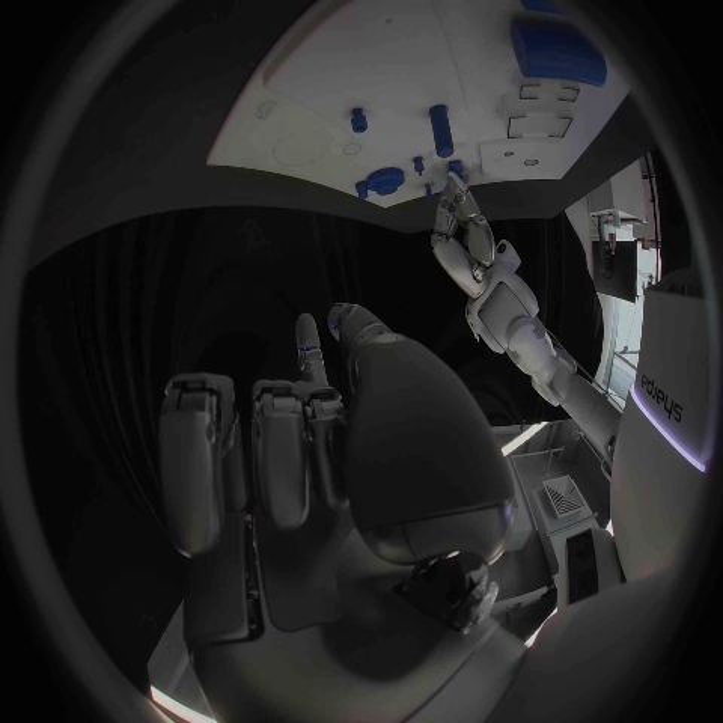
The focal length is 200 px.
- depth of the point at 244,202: 10.0 inches
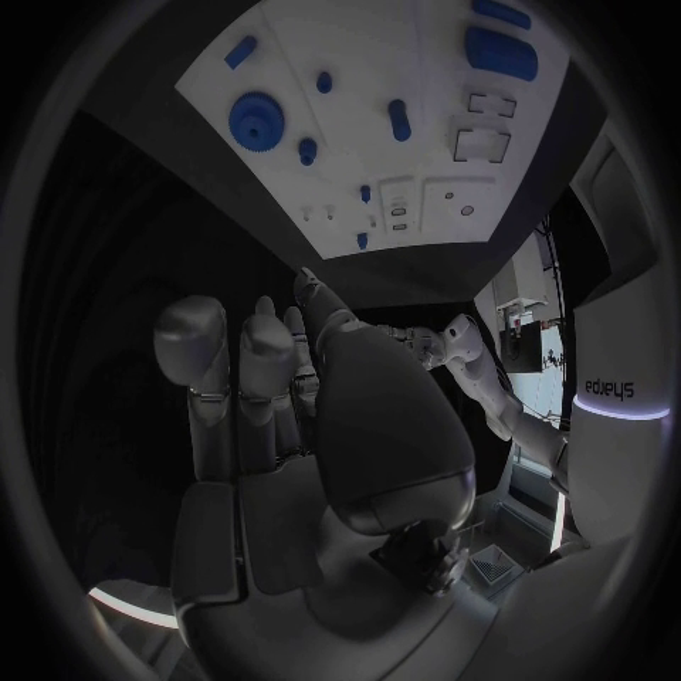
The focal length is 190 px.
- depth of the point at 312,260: 17.7 inches
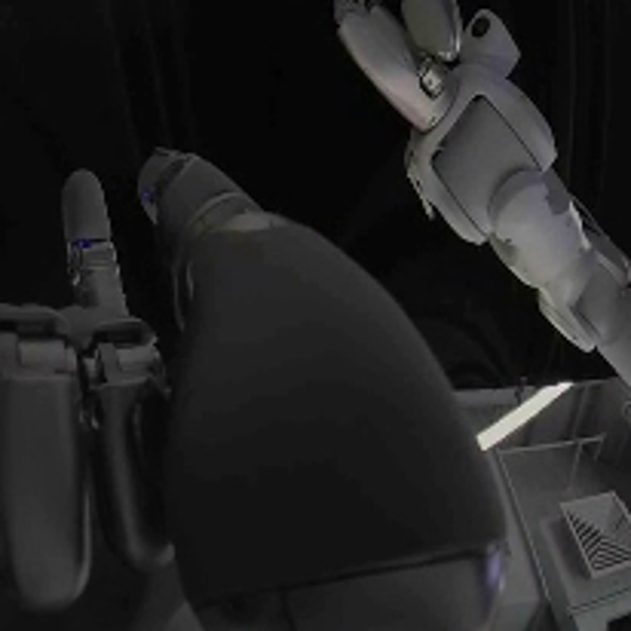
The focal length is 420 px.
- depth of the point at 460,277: 47.3 inches
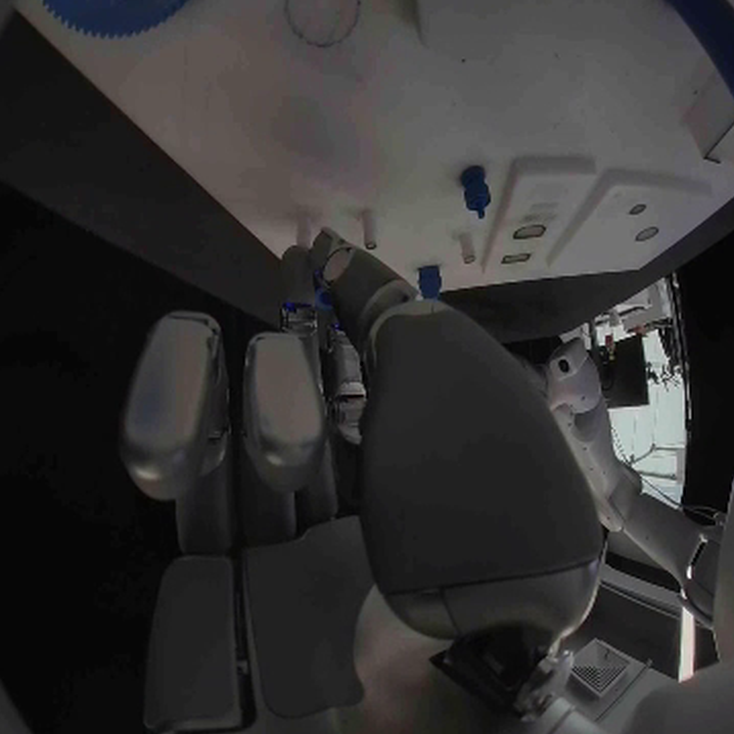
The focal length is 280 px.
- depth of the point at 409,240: 7.4 inches
